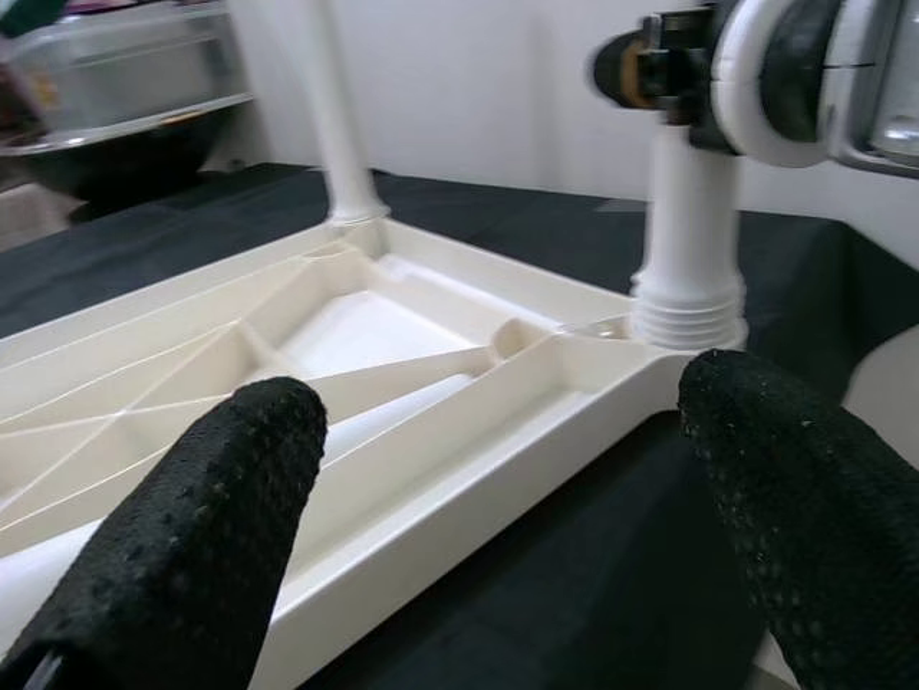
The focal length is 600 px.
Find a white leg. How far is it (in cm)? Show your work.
Location: (687, 291)
Edges: (689, 145), (689, 350)
Size in pixels = 350 - 145 = 205 px
Real size ≈ 8.5 cm
Depth = focal length · real size / size in pixels = 600 · 8.5 / 205 = 24.9 cm
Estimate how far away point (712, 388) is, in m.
0.089
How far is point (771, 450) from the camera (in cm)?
7.7
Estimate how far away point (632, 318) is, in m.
0.272
